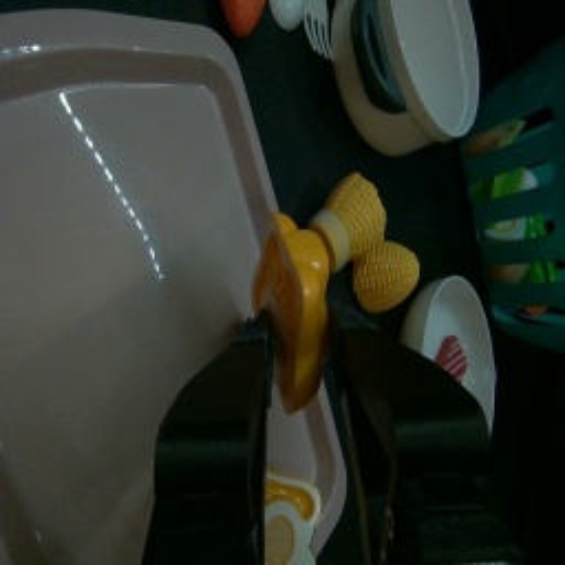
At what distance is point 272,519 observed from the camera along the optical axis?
6.23 inches

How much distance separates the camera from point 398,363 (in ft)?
0.305

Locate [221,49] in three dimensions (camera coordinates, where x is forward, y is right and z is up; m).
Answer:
(0.176, -0.031, 0.090)

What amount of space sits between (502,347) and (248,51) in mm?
378

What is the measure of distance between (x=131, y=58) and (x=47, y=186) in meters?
0.055

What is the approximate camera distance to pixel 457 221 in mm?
341

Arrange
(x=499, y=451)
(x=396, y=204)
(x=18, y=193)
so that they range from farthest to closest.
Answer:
(x=499, y=451) > (x=396, y=204) > (x=18, y=193)

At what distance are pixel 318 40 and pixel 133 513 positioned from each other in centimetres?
23.4

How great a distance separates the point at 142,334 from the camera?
0.150 meters

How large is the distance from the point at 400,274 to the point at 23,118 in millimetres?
203

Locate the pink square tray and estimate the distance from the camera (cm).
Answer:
(111, 288), 14.4 cm

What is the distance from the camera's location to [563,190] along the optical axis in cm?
28.4

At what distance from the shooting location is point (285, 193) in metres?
0.209

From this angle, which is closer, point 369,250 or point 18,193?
point 18,193

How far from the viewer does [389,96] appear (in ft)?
0.678

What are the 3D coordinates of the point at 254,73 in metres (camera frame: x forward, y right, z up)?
(0.204, -0.016, 0.093)

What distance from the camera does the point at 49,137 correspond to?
0.447 ft
